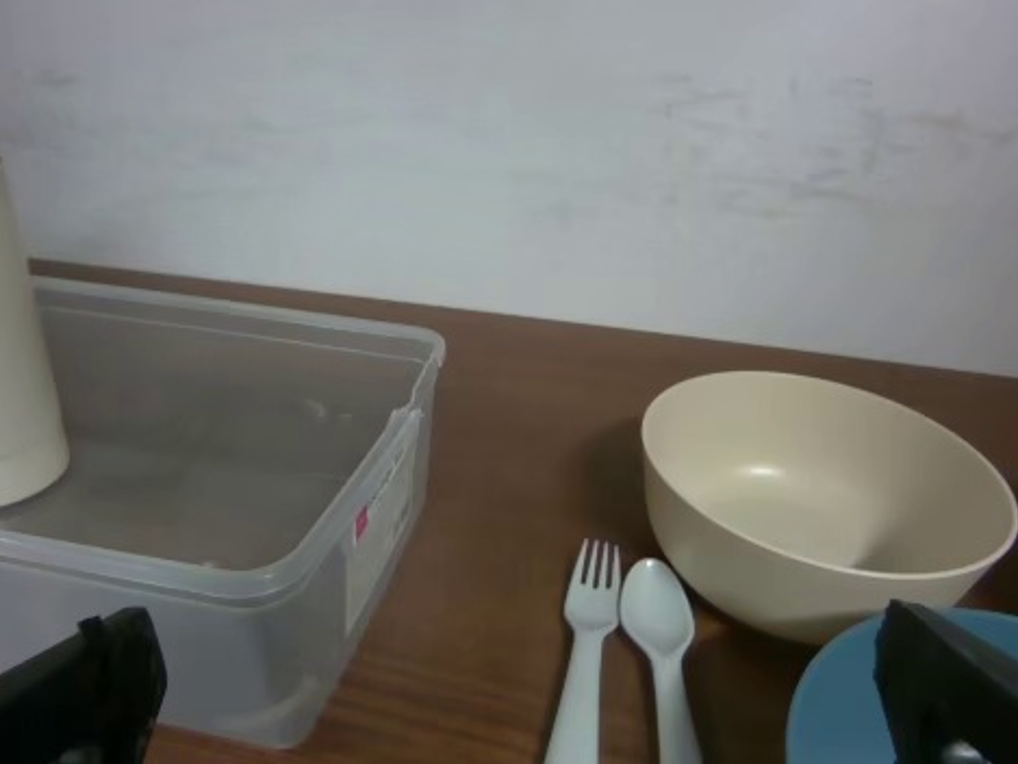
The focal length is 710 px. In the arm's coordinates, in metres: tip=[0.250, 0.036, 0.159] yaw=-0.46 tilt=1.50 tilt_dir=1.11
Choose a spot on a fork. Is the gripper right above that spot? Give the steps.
Fork: at (591, 595)
Where the gripper would land: below the image
Error right in the image ≈ 0.048 m
Error up in the image ≈ 0.177 m
Image right, in the arm's axes = (cos(yaw), sin(yaw)) = (cos(-0.46), sin(-0.46)) = (0.896, -0.444)
Image up, in the arm's axes = (-sin(yaw), cos(yaw)) = (0.444, 0.896)
Move = error right × image right + error up × image up = 0.048 × (0.896, -0.444) + 0.177 × (0.444, 0.896) = (0.122, 0.137) m
New position = tip + move = (0.250, 0.036) + (0.122, 0.137) = (0.372, 0.173) m
Length of the move = √(0.122² + 0.137²) = 0.183 m
Lined up (within 0.02 m)? 0.183 ≥ 0.02, so no
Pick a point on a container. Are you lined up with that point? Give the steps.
Container: at (231, 508)
Where the gripper would land: below the image
Error right in the image ≈ -0.141 m
Error up in the image ≈ 0.236 m
Image right, in the arm's axes = (cos(yaw), sin(yaw)) = (cos(-0.46), sin(-0.46)) = (0.896, -0.444)
Image up, in the arm's axes = (-sin(yaw), cos(yaw)) = (0.444, 0.896)
Move = error right × image right + error up × image up = -0.141 × (0.896, -0.444) + 0.236 × (0.444, 0.896) = (-0.022, 0.274) m
New position = tip + move = (0.250, 0.036) + (-0.022, 0.274) = (0.228, 0.310) m
Length of the move = √((-0.022)² + 0.274²) = 0.275 m
Lined up (within 0.02 m)? 0.275 ≥ 0.02, so no
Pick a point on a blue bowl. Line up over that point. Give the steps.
Blue bowl: at (838, 734)
Where the gripper would land: below the image
Error right in the image ≈ 0.115 m
Error up in the image ≈ 0.081 m
Image right, in the arm's axes = (cos(yaw), sin(yaw)) = (cos(-0.46), sin(-0.46)) = (0.896, -0.444)
Image up, in the arm's axes = (-sin(yaw), cos(yaw)) = (0.444, 0.896)
Move = error right × image right + error up × image up = 0.115 × (0.896, -0.444) + 0.081 × (0.444, 0.896) = (0.139, 0.022) m
New position = tip + move = (0.250, 0.036) + (0.139, 0.022) = (0.389, 0.058) m
Length of the move = √(0.139² + 0.022²) = 0.141 m
Lined up before moving (within 0.02 m)? 0.141 ≥ 0.02, so no
